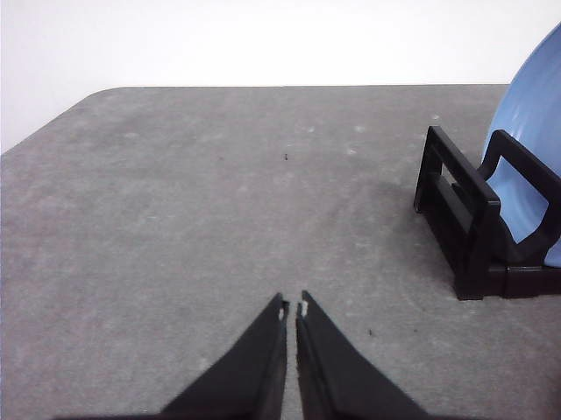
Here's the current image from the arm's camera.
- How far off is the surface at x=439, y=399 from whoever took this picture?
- 22 centimeters
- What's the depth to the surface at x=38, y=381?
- 23 centimeters
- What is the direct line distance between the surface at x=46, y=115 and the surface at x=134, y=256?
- 56 centimeters
